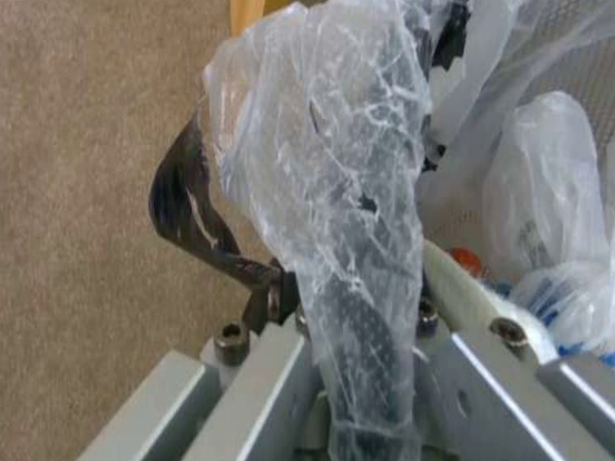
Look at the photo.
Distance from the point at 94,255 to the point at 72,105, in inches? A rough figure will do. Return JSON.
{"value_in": 6}
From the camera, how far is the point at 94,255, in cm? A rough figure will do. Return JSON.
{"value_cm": 45}
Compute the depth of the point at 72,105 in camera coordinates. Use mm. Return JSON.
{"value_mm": 501}
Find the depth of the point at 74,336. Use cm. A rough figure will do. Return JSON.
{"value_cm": 42}
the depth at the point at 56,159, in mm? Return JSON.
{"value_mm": 473}
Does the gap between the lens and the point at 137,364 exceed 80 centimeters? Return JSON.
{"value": false}
